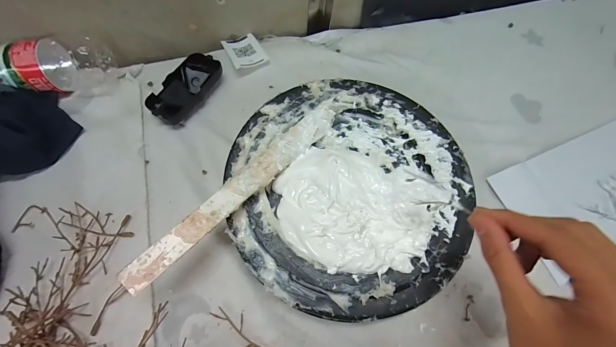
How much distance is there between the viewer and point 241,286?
0.978 feet

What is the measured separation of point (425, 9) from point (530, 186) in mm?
351

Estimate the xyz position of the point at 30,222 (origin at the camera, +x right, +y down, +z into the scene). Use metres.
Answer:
(-0.318, 0.056, 0.318)

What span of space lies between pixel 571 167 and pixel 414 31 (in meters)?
0.311

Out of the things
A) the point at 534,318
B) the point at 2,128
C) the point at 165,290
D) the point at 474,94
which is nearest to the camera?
the point at 534,318

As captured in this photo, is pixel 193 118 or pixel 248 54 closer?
pixel 193 118

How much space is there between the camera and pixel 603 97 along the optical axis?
0.440 metres

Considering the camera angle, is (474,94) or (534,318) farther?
(474,94)

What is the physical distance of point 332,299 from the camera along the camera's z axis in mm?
260

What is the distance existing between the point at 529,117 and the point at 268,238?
16.91 inches

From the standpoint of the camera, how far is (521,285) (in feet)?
0.590

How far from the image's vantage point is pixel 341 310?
0.257 metres

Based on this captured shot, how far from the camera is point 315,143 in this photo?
336mm

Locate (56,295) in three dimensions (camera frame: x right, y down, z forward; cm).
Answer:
(-25.9, 12.5, 28.5)

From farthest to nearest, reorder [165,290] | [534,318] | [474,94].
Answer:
[474,94]
[165,290]
[534,318]

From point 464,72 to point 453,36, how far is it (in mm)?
77

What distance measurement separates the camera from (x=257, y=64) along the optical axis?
40.1cm

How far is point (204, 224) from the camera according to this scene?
10.00 inches

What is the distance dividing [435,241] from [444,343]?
0.104m

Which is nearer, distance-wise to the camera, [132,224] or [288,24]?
[132,224]

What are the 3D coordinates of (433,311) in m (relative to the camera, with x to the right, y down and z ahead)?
(0.134, 0.147, 0.295)

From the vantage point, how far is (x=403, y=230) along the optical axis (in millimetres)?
282

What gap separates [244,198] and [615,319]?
10.31 inches
